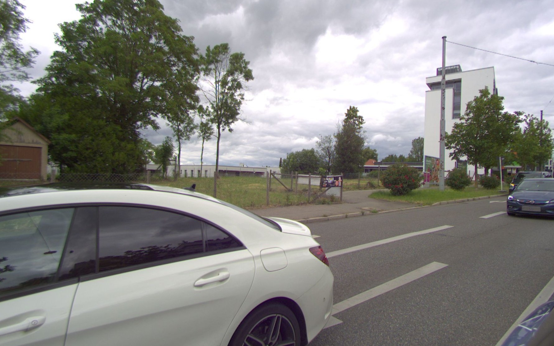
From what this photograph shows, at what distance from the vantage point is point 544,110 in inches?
1817

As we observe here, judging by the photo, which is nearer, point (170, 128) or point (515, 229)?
point (515, 229)

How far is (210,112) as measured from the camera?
40.5 m

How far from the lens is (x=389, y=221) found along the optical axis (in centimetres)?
979

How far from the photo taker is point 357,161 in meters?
59.8

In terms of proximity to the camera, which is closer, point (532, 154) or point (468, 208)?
point (468, 208)

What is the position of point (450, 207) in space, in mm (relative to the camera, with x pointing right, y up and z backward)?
(7855, -1507, -13894)

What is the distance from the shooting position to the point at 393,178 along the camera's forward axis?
58.0ft

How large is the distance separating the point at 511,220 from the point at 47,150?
24.7 m

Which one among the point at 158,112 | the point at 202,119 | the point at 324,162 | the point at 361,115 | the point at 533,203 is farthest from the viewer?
the point at 361,115

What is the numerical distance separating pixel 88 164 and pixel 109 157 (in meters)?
1.69

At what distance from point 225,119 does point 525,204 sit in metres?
25.8

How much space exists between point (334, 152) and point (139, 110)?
4088cm

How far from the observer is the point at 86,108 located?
21.9 metres

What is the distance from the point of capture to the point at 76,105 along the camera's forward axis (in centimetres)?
2116

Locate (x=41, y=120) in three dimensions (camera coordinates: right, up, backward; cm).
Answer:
(-1492, 319, -1977)

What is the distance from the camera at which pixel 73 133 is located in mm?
20688

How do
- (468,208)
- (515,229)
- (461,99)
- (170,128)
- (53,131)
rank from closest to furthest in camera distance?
(515,229)
(468,208)
(53,131)
(170,128)
(461,99)

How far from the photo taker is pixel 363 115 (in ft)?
213

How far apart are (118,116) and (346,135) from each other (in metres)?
42.6

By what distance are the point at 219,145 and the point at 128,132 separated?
10314 millimetres

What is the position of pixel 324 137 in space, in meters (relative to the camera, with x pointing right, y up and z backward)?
(9.24, 6.60, -59.88)

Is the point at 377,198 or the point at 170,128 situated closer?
the point at 377,198
